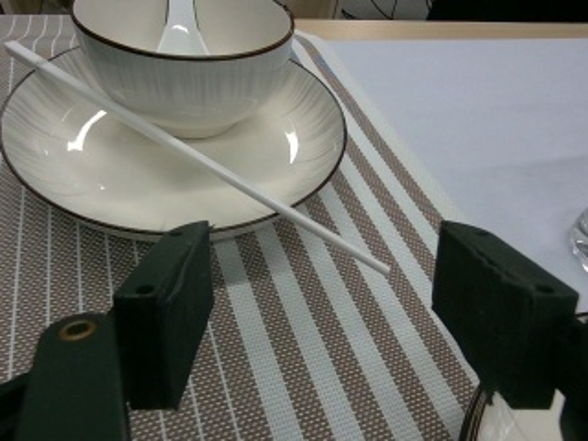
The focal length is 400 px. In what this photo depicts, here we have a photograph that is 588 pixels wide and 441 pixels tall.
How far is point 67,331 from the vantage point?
0.064 m

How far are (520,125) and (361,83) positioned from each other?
0.135 metres

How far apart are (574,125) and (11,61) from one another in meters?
0.447

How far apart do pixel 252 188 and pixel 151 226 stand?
5.4cm

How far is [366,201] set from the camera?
240 millimetres

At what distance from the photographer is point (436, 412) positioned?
16.4 cm

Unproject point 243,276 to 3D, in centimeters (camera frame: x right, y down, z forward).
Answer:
(-2.5, 2.7, 19.3)

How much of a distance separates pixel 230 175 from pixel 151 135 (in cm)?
4.6

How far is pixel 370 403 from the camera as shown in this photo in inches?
6.39

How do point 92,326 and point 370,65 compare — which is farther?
point 370,65

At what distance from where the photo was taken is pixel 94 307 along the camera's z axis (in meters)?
0.172

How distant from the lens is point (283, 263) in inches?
7.93

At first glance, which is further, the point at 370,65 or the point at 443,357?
the point at 370,65

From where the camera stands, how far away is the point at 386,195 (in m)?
0.246

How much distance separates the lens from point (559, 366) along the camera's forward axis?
6.9 cm

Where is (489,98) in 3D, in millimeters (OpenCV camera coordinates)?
(171, -107, 348)

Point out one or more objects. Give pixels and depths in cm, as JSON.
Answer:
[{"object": "saucer", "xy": [87, 166], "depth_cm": 21.6}, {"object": "ribbed bowl", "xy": [182, 70], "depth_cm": 17.6}, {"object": "white spoon", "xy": [180, 28], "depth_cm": 23.7}]

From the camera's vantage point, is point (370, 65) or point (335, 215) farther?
point (370, 65)
